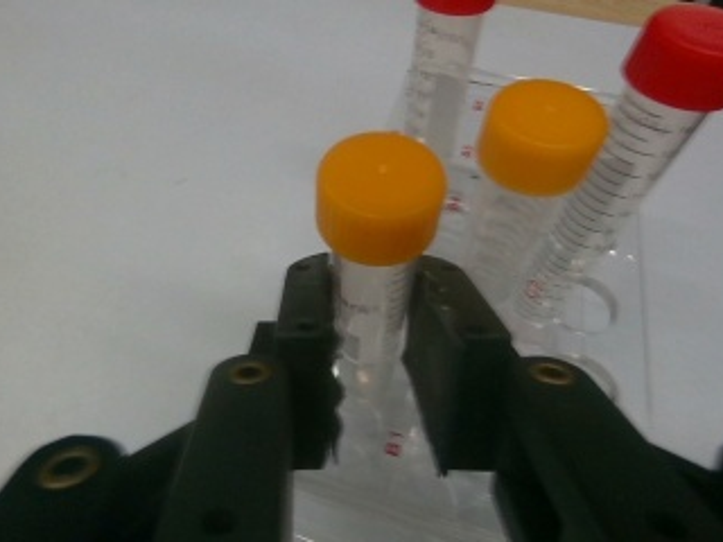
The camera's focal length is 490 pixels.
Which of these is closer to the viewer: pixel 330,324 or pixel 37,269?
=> pixel 330,324
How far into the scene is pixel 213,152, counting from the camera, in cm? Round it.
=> 25
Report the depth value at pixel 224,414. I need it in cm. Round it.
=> 6
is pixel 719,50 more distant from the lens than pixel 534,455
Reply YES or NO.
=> YES
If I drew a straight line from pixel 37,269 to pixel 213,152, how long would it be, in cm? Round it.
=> 10
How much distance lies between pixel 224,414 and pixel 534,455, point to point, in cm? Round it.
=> 4
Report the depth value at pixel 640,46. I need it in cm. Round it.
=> 10
